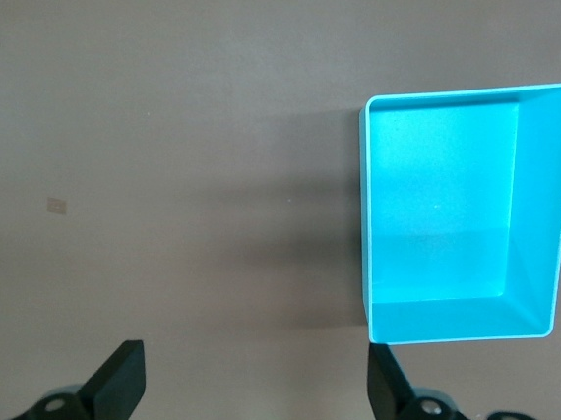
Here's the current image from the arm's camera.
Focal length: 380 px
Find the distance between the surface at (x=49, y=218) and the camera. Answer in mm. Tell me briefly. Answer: Approximately 583 millimetres.
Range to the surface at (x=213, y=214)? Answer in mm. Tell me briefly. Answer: About 573 millimetres from the camera.
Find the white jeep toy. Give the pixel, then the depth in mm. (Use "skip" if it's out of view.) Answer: skip
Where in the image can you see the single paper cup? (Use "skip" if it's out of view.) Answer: skip
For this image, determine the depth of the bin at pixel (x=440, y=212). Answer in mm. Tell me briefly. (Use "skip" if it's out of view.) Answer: Around 559 millimetres.
